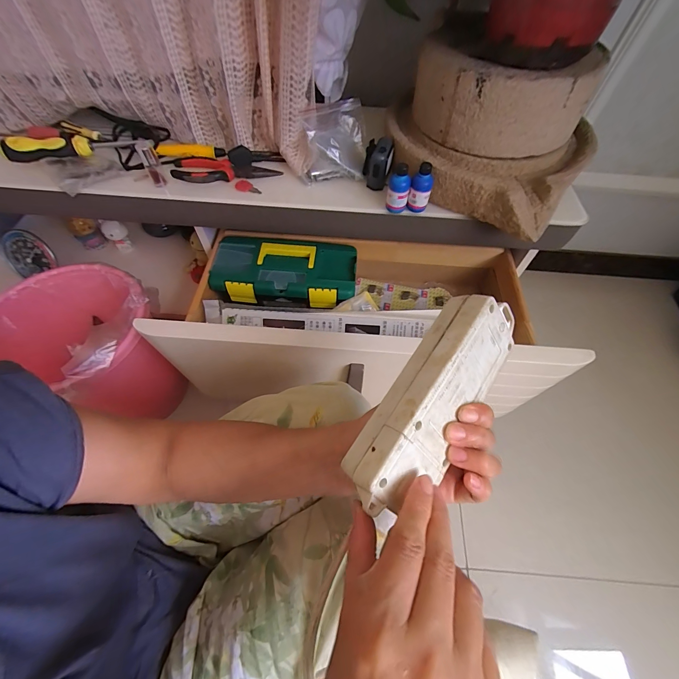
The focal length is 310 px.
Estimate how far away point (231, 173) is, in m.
0.463
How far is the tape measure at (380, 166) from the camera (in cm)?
45.2
